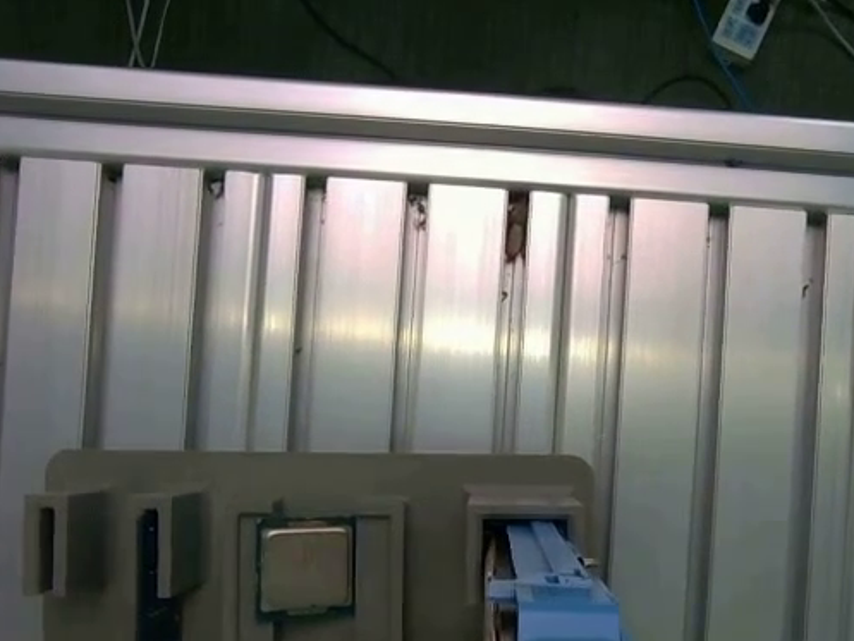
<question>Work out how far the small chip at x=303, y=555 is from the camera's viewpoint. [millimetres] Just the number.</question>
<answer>247</answer>
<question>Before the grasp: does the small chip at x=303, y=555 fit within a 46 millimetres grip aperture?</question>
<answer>yep</answer>
